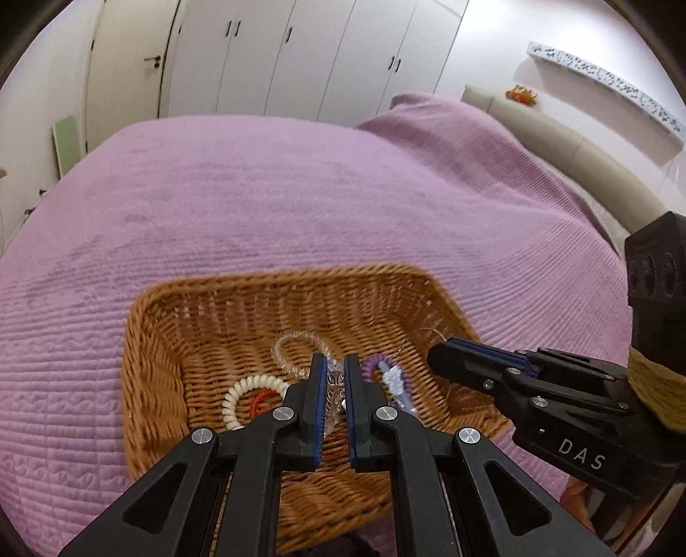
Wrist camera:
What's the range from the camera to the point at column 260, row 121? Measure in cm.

89.1 centimetres

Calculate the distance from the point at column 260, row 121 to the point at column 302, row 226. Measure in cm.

82.9 centimetres

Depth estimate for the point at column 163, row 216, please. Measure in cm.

32.3 centimetres

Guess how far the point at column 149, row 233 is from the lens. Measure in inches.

11.4 inches

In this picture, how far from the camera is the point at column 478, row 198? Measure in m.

0.812 metres

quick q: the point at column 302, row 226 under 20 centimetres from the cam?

nope

